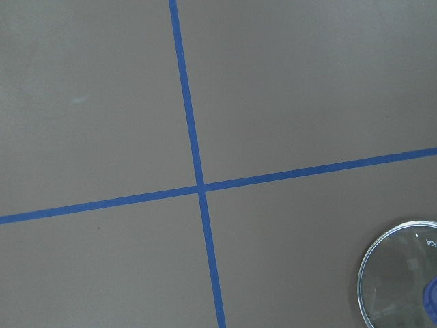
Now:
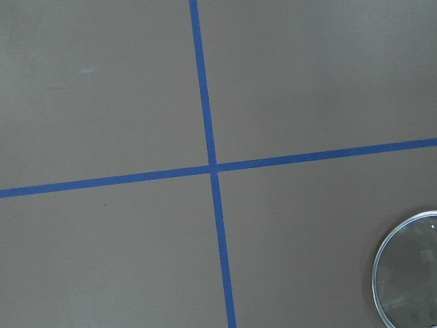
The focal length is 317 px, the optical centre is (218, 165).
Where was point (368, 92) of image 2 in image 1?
[346, 110]
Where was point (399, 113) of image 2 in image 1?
[376, 128]
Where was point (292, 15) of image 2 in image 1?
[270, 40]
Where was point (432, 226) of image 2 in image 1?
[416, 235]
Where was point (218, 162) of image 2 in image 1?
[205, 182]
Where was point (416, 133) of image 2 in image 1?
[394, 147]
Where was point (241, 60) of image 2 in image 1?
[224, 84]
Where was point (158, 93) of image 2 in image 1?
[147, 119]
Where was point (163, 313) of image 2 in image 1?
out of view
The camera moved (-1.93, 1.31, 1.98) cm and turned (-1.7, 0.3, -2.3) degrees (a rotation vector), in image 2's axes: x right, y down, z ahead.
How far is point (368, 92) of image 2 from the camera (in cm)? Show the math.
Same point in image 1: (346, 110)
Lens distortion: small
Corrected for the turn = (346, 110) rotated by (1.7, -0.3, 2.3) degrees = (347, 106)
Parallax in x = 347 - 368 = -21 px
Pixels from centre = 347 - 218 = 129 px
Depth = (focal length · move right - pixels from centre · move ahead) / parallax = (317 · (-1.93) - 129 · 1.98) / (-21) = (-611.81 - 255.42) / (-21) = -867.23 / (-21) = 41.3 cm
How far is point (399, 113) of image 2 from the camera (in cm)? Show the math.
Same point in image 1: (376, 128)
Lens distortion: small
Corrected for the turn = (376, 128) rotated by (1.7, -0.3, 2.3) degrees = (376, 125)
Parallax in x = 376 - 399 = -23 px
Pixels from centre = 376 - 218 = 158 px
Depth = (focal length · move right - pixels from centre · move ahead) / parallax = (317 · (-1.93) - 158 · 1.98) / (-23) = (-611.81 - 312.84) / (-23) = -924.65 / (-23) = 40.2 cm
